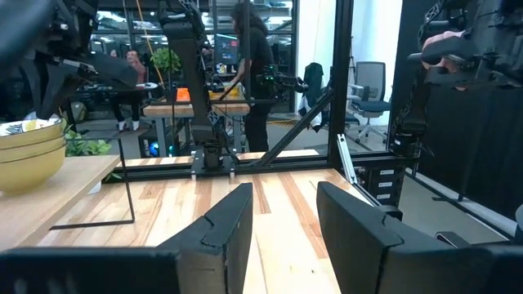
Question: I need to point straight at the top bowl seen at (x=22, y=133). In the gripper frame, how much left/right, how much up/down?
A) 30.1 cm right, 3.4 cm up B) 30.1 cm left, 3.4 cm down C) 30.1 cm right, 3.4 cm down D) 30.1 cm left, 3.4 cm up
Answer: B) 30.1 cm left, 3.4 cm down

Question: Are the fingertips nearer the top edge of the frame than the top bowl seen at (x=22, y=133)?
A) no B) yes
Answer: A) no

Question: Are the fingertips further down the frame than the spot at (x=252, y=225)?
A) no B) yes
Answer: A) no

